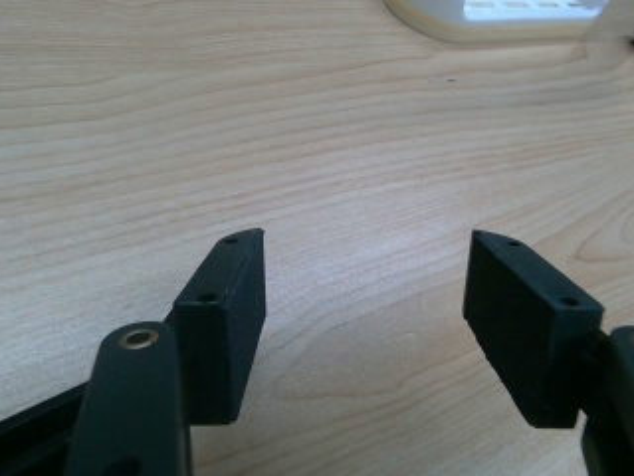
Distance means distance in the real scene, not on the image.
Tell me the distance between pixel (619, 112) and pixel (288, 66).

197 mm.

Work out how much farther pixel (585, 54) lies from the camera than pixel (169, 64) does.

105 mm.

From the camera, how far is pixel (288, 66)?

194 mm.

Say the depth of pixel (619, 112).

247 mm.

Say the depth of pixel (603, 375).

65 mm.

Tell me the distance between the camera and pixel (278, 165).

160 mm.

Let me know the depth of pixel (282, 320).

126 mm.

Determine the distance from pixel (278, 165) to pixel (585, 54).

247 mm.

